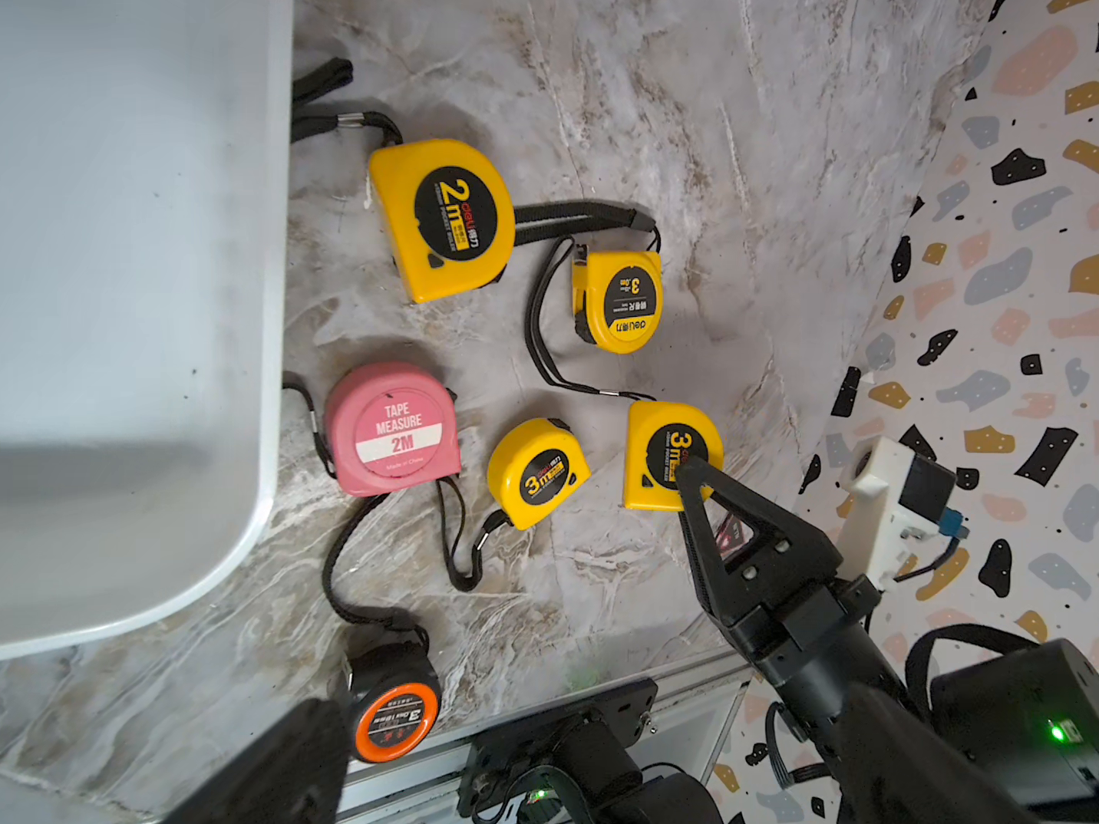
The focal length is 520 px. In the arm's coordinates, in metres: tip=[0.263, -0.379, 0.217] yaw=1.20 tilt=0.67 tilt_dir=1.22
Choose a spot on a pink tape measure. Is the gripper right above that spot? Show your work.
Pink tape measure: at (390, 411)
Where the gripper would land: (324, 389)
Gap right in the image: about 0.023 m
Gap up in the image: about -0.012 m
Image right, in the arm's axes = (cos(yaw), sin(yaw)) = (cos(1.20), sin(1.20)) = (0.362, 0.932)
Image up, in the arm's axes = (-sin(yaw), cos(yaw)) = (-0.932, 0.362)
Move = gap right * image right + gap up * image up = 0.023 * (0.362, 0.932) + (-0.012) * (-0.932, 0.362) = (0.020, 0.017) m
New position = tip + move = (0.263, -0.379) + (0.020, 0.017) = (0.283, -0.362) m
Distance to move = sqrt(0.020^2 + 0.017^2) = 0.026 m
Lined up (within 0.02 m)? 0.026 >= 0.02, so no
